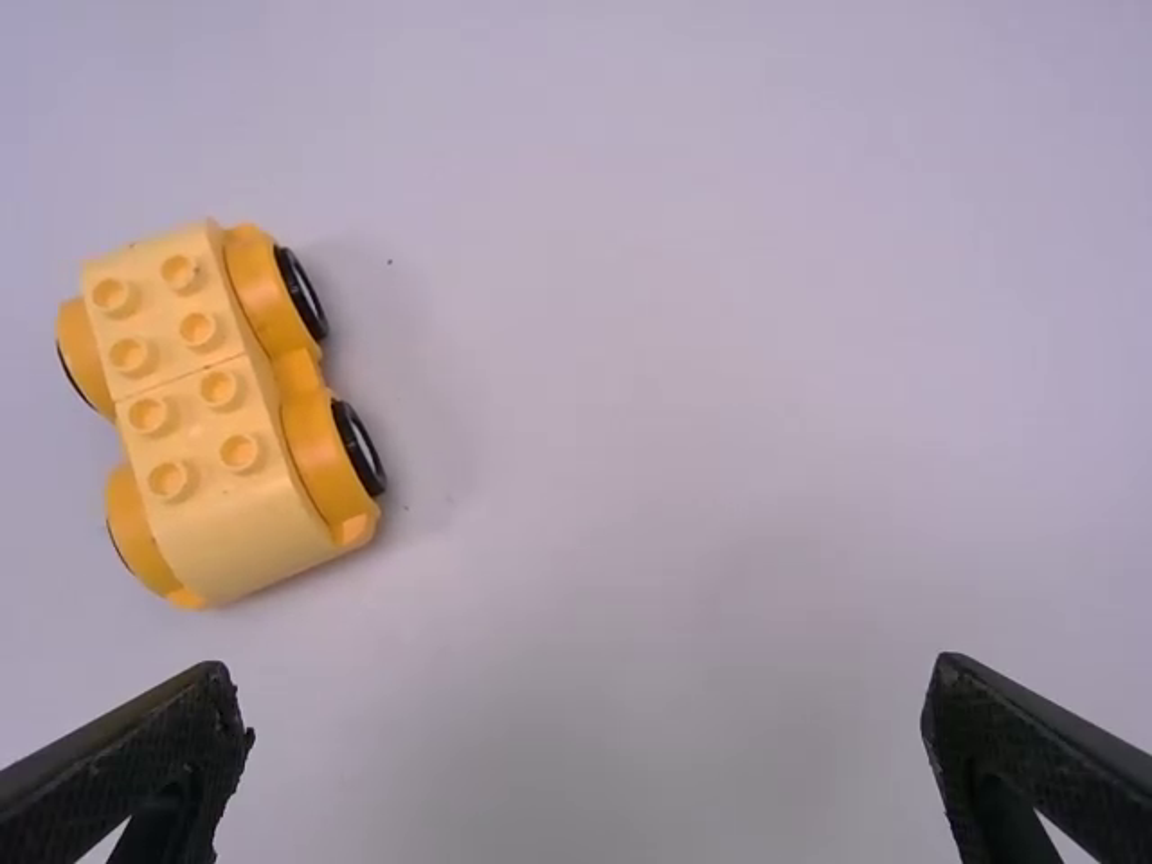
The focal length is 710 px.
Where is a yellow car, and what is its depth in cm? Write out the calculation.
Position in the image: (213, 414)
Edge pixels: (147, 240), (277, 582)
Apparent span = √((277 - 147)² + (582 - 240)²) = 366 px
True span ≈ 8.8 cm
Depth = focal length · true span / apparent span = 710 · 8.8 / 366 = 17.1 cm
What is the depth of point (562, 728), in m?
0.179
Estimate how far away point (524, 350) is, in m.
0.205
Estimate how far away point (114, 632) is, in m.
0.180
